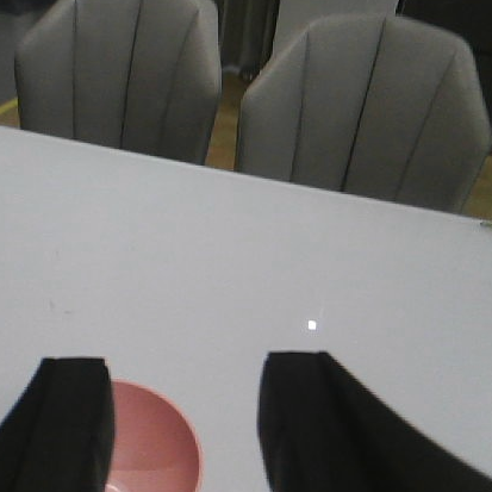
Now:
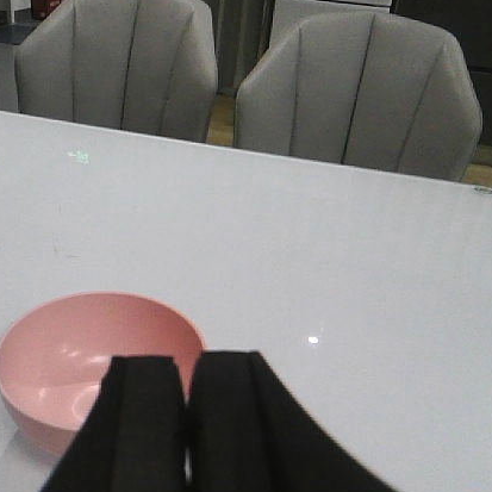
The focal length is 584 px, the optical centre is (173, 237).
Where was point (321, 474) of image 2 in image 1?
on the gripper
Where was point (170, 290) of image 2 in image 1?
[168, 354]
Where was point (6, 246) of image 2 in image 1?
[1, 299]
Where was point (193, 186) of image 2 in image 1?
[194, 221]
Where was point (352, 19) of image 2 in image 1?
[361, 23]
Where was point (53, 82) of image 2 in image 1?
[53, 82]
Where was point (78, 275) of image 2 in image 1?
[74, 336]
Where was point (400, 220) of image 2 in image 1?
[404, 265]
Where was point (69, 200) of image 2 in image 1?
[67, 240]
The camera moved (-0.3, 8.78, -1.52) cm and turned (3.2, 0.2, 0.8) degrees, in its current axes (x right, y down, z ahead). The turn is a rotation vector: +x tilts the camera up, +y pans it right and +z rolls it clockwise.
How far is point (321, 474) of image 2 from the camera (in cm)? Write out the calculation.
Same point in image 1: it moves with the camera, so can't triangulate
Depth by eye ~ 7.3 cm
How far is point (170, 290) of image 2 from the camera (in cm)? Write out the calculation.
Same point in image 1: (168, 354)
Lens distortion: small
With the camera's turn undone = (168, 354) rotated by (-3.2, -0.2, -0.8) degrees = (168, 388)
Disparity in y = 388 - 290 = 98 px
Pixels from centre = 388 - 237 = 151 px
Depth = (focal length * move down - pixels from centre * move ahead) / disparity = (584 * 8.78 - 151 * (-1.52)) / 98 = (5127.52 - (-229.52)) / 98 = 5357.04 / 98 = 54.7 cm
